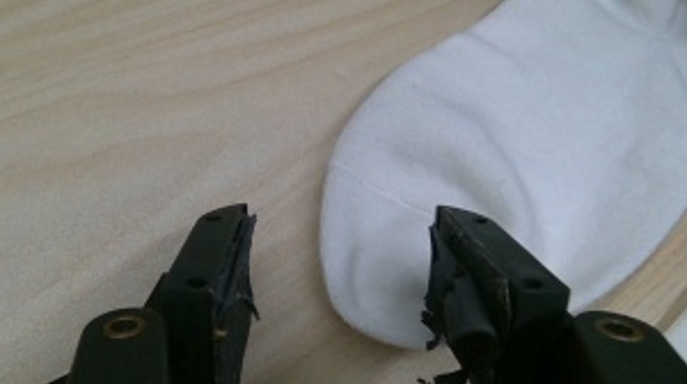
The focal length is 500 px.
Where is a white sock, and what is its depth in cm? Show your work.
Location: (557, 124)
Edges: (458, 34), (628, 270)
Span in pixels = √((628 − 458)² + (270 − 34)²) = 291 px
Actual span ≈ 8.4 cm
Distance = focal length × actual span ÷ span in pixels = 500 × 8.4 ÷ 291 = 14.4 cm
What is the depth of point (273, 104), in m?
0.134
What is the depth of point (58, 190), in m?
0.114
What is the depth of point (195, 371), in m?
0.070
